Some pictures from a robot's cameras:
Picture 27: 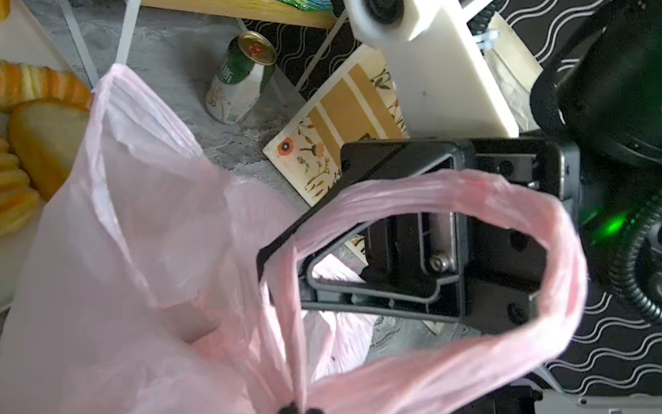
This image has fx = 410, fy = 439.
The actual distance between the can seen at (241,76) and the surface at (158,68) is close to 0.137m.
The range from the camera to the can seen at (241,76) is 0.510m.
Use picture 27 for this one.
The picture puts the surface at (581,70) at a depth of 0.189m.
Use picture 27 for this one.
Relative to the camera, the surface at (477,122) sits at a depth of 0.171m.
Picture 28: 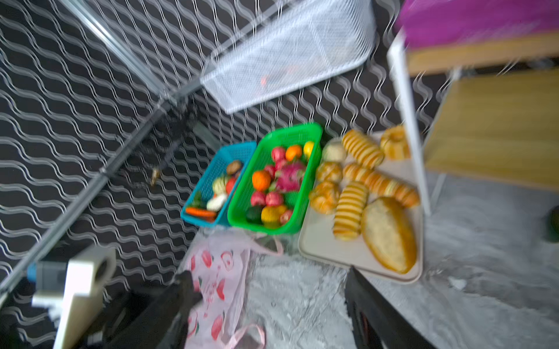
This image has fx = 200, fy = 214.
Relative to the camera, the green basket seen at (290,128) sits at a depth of 0.708m.
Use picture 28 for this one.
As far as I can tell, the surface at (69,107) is 0.597m from the camera.
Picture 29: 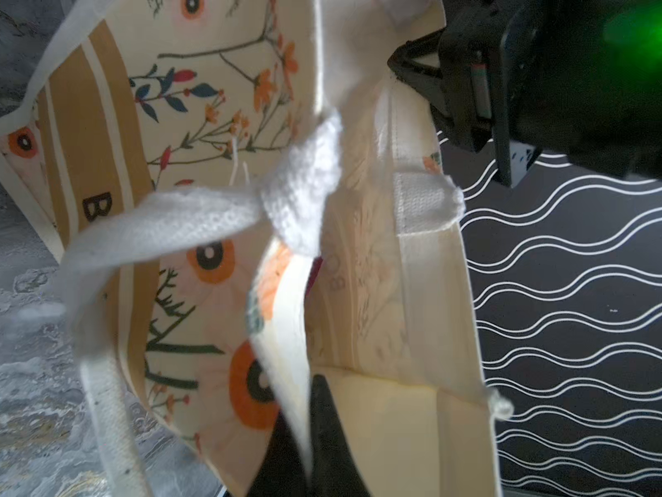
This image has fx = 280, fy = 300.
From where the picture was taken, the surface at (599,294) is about 0.285m away.
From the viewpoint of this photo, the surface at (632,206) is 0.245m away.
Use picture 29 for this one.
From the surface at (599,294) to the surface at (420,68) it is 0.270m.
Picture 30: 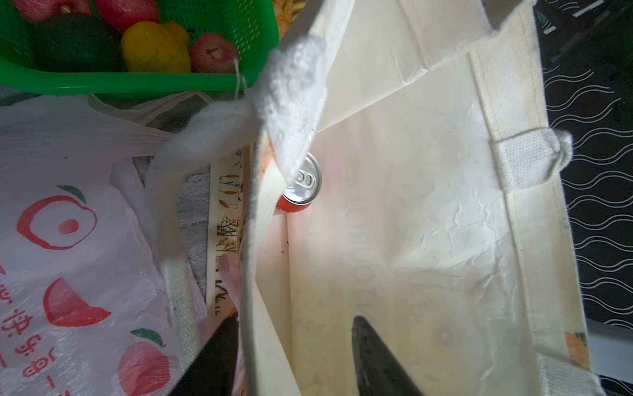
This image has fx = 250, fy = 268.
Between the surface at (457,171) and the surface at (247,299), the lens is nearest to the surface at (247,299).
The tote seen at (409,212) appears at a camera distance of 0.249m.
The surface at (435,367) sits 0.238m from the camera.
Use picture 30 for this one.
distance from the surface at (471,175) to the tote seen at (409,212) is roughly 0.060m
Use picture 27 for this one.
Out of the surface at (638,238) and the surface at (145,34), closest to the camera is the surface at (638,238).
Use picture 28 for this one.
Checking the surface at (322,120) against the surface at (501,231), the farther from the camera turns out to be the surface at (322,120).
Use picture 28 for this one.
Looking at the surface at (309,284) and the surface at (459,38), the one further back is the surface at (309,284).
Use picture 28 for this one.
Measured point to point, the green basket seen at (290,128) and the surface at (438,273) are 0.527m apart.
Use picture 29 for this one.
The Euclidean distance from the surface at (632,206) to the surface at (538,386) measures 0.214m.
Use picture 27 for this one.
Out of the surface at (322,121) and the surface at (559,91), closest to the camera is the surface at (559,91).
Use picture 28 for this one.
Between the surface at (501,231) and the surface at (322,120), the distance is 0.456m.
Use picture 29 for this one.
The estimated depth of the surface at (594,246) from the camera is 0.268m.
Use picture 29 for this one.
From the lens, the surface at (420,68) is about 0.169m away.
